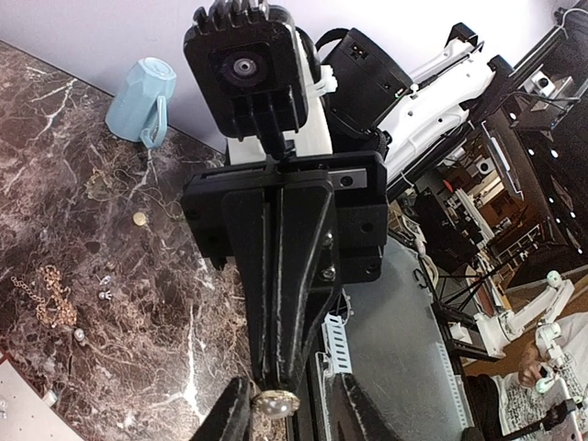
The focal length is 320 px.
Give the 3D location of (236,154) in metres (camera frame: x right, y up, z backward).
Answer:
(-0.026, 0.034, -0.158)

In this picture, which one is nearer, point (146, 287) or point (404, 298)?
point (146, 287)

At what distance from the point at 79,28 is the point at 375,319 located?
76.9cm

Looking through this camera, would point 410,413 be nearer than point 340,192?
No

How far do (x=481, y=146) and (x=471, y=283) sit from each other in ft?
10.916

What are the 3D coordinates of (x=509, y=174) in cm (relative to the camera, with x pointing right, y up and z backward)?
(47.8, 10.2, -55.3)

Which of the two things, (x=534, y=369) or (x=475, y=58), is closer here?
(x=475, y=58)

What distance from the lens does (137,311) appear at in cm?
27.9

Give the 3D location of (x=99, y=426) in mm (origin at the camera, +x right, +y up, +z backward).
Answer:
(-151, -165, -186)

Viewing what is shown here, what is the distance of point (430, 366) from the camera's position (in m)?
0.557

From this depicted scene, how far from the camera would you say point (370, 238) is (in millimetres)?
158

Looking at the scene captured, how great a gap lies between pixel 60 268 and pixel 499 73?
0.511m

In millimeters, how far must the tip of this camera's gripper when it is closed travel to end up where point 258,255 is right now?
50

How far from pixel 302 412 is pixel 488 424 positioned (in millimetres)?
690

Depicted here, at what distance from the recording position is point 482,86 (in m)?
0.285

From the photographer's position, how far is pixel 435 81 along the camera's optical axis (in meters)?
0.282

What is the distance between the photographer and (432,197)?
342.4cm

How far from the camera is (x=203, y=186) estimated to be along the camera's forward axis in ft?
0.481

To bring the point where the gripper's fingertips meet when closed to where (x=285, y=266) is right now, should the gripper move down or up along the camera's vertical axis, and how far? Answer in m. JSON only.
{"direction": "up", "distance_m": 0.038}

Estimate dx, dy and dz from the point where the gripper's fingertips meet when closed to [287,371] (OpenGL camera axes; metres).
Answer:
(-0.002, 0.006, -0.001)

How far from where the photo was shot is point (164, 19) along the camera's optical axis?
438mm

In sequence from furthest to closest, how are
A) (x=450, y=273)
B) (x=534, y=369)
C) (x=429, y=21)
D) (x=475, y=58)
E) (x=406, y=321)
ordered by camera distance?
(x=450, y=273)
(x=534, y=369)
(x=406, y=321)
(x=429, y=21)
(x=475, y=58)

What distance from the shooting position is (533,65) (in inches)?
19.41

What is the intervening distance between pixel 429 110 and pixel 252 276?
0.870ft

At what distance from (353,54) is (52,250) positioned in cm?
31.2

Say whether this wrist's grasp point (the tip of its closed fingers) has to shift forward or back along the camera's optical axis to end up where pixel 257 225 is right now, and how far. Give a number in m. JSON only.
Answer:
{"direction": "forward", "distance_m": 0.033}

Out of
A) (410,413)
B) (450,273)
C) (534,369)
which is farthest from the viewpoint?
(450,273)
